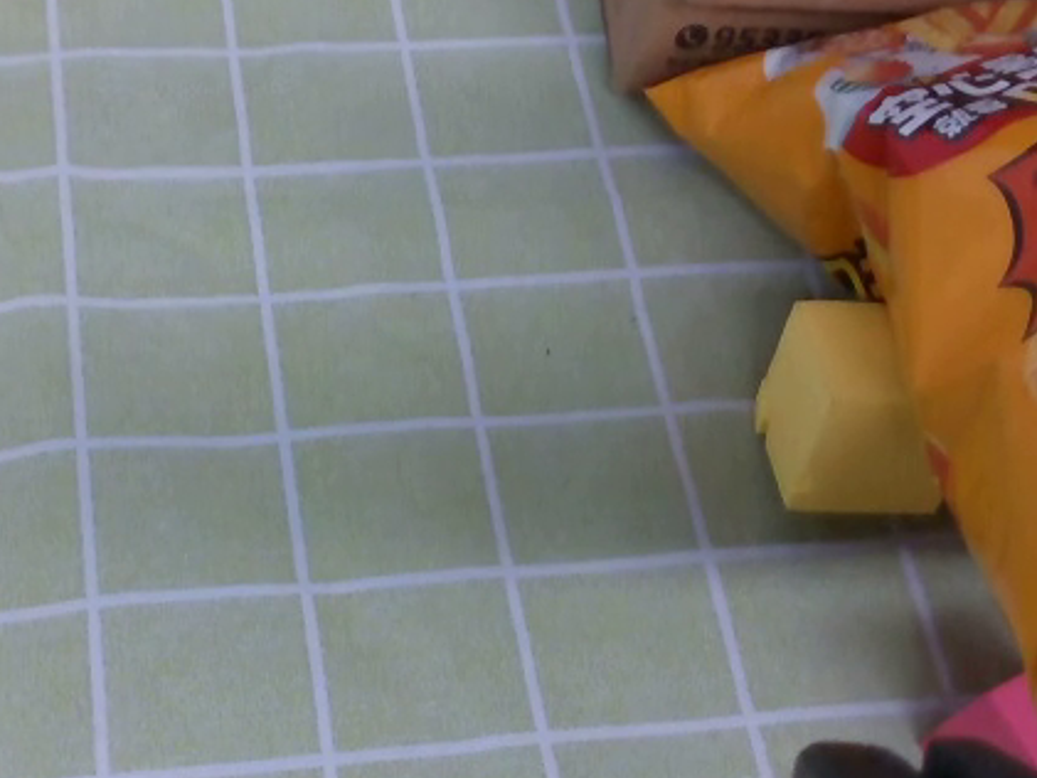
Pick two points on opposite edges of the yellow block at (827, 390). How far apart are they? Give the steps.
True span ≈ 5.2 cm
Edges: (801, 301), (865, 513)
Span in pixels = √((865 − 801)² + (513 − 301)²) = 221 px
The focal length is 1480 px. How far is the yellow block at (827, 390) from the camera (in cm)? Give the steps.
Distance from the camera = focal length × true span ÷ span in pixels = 1480 × 5.2 ÷ 221 = 34.8 cm
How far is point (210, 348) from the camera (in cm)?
37.4
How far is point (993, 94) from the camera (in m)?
0.305
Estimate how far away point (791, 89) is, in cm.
34.8
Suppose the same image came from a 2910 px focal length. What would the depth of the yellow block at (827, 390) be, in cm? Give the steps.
Distance from the camera = focal length × true span ÷ span in pixels = 2910 × 5.2 ÷ 221 = 68.5 cm
